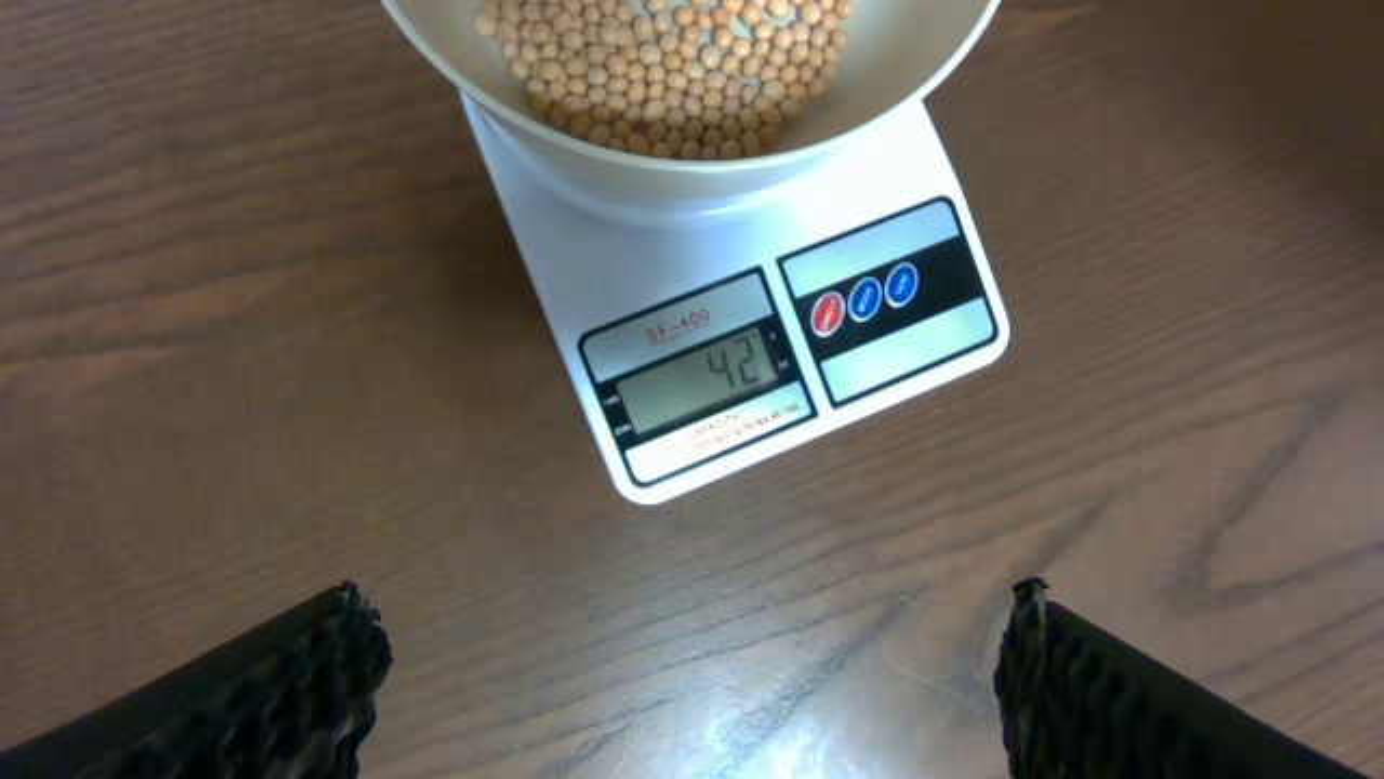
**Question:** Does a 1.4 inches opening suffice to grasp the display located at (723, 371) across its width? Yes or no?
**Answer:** Yes

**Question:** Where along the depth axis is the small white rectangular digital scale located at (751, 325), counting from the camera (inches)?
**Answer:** About 9.4 inches from the camera.

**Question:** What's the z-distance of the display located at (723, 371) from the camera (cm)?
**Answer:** It's roughly 23.8 centimetres from the lens.

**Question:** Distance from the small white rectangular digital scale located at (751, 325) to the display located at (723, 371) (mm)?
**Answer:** Straight line: 18 millimetres.

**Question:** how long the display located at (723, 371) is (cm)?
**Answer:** 5.1 centimetres.

